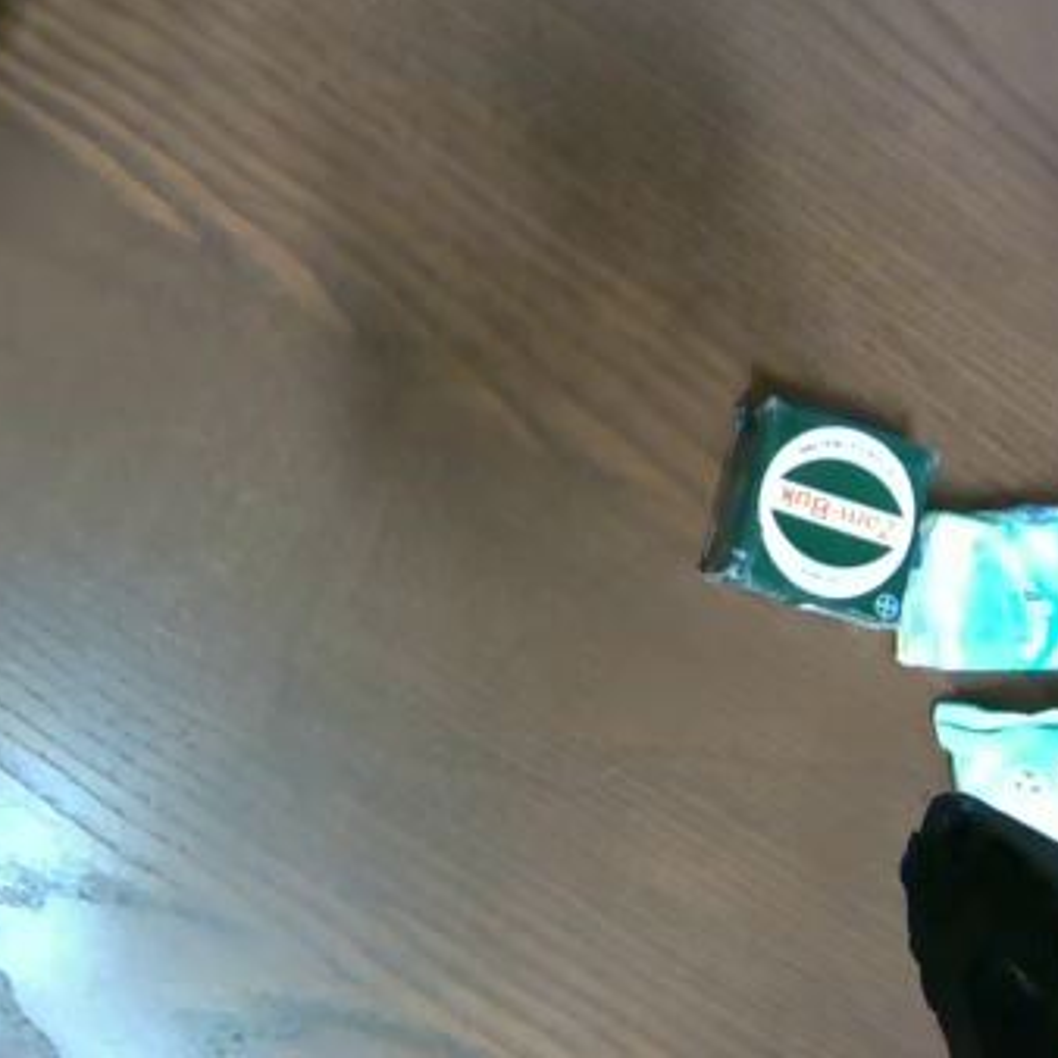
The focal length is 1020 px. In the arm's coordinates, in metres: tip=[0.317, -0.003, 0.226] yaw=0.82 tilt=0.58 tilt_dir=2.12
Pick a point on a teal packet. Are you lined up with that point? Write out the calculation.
Teal packet: pixel (1015, 605)
Going straight down, the gripper lands at: (276, 674)
Offset right in the picture ≈ 0.239 m
Offset up in the picture ≈ 0.024 m
Picture right, in the arm's axes = (cos(yaw), sin(yaw)) = (cos(0.82), sin(0.82)) = (0.682, 0.731)
Picture up, in the arm's axes = (-sin(yaw), cos(yaw)) = (-0.731, 0.682)
Move = offset right * picture right + offset up * picture up = 0.239 * (0.682, 0.731) + 0.024 * (-0.731, 0.682) = (0.145, 0.191) m
Goal = tip + move = (0.317, -0.003) + (0.145, 0.191) = (0.462, 0.188) m
Length of the move = sqrt(0.145^2 + 0.191^2) = 0.240 m
Lined up (within 0.02 m)? 0.240 >= 0.02, so no
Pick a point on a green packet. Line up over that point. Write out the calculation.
Green packet: pixel (821, 496)
Going straight down, the gripper lands at: (276, 674)
Offset right in the picture ≈ 0.173 m
Offset up in the picture ≈ 0.058 m
Picture right, in the arm's axes = (cos(yaw), sin(yaw)) = (cos(0.82), sin(0.82)) = (0.682, 0.731)
Picture up, in the arm's axes = (-sin(yaw), cos(yaw)) = (-0.731, 0.682)
Move = offset right * picture right + offset up * picture up = 0.173 * (0.682, 0.731) + 0.058 * (-0.731, 0.682) = (0.076, 0.166) m
Goal = tip + move = (0.317, -0.003) + (0.076, 0.166) = (0.393, 0.163) m
Length of the move = sqrt(0.076^2 + 0.166^2) = 0.183 m
Lined up to begin with (within 0.02 m)? 0.183 >= 0.02, so no
